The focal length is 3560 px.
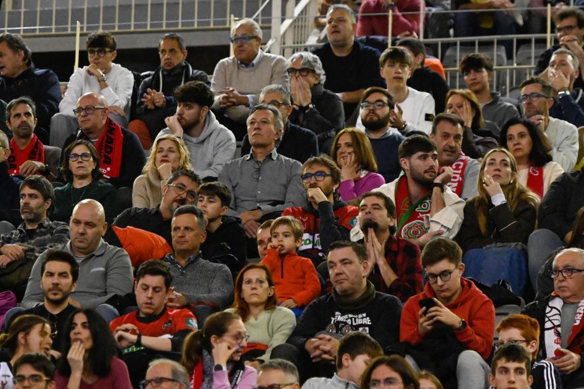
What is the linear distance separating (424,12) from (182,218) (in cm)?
697

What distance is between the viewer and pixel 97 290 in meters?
15.7

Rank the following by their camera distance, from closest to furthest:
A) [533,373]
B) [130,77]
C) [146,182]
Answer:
[533,373], [146,182], [130,77]

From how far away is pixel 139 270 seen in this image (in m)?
15.1

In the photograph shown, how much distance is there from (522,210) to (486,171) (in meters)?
0.24

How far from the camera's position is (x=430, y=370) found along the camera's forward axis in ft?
46.2

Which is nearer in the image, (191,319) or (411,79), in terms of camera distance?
(191,319)

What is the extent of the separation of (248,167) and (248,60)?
119 inches

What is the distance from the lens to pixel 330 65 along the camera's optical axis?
20.6m

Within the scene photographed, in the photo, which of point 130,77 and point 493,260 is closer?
point 493,260

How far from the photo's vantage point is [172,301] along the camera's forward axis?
15.0 meters

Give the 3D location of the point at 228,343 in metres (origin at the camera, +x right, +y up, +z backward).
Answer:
(-0.25, -0.58, -13.88)

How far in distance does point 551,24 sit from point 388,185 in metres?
5.68

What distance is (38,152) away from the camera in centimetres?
1908

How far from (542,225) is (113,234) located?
2.07 m

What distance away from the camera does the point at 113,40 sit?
833 inches

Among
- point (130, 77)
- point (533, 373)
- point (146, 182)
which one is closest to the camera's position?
point (533, 373)

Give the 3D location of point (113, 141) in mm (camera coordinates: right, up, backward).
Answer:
(-941, 279, -18730)

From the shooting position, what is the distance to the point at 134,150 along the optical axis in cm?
1876

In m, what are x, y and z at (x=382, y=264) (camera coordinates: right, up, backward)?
(0.38, -0.30, -15.19)

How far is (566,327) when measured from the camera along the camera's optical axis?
14417 millimetres

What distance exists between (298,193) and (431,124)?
247cm
